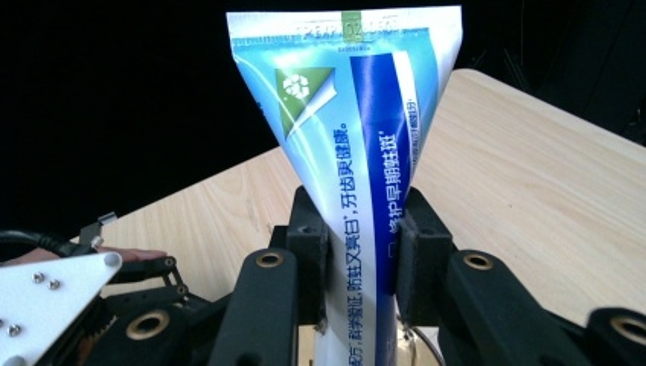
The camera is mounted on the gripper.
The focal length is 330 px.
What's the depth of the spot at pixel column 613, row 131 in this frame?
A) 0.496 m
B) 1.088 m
B) 1.088 m
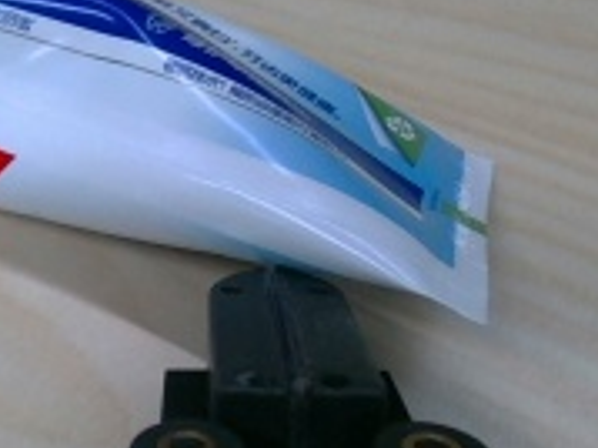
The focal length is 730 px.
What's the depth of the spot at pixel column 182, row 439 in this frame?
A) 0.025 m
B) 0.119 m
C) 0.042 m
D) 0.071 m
D) 0.071 m
